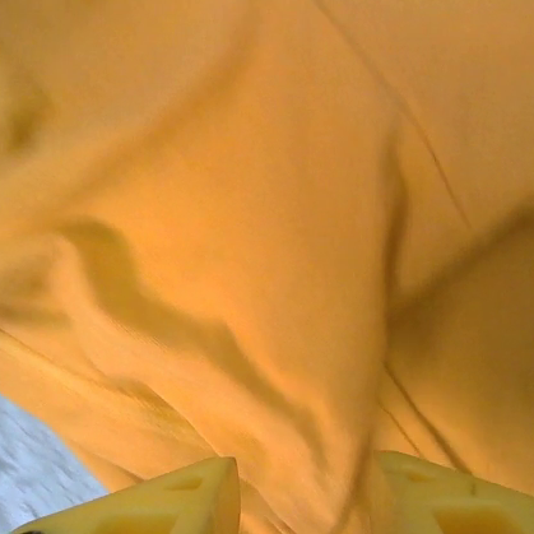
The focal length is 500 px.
**What's the vertical misalignment between the gripper heading and the cloth seen at (x=292, y=228), seen in the wrist cam? Answer in a sentence.**
On the wrist cam picture, the cloth seen at (x=292, y=228) is away from where the fingers aim, vertically, by 0.028 m up.

**Along the approach axis only, how far from the fingertips to the cloth seen at (x=292, y=228)? Answer in a sentence.**
To be level with the cloth seen at (x=292, y=228), the gripper must still advance 0.063 m.

